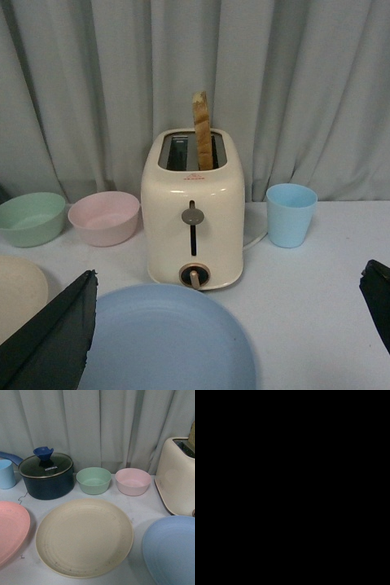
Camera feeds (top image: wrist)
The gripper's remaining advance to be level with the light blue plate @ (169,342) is 0.158 m.
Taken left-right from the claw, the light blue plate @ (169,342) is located 0.032 m to the left.
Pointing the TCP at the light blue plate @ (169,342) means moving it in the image down.
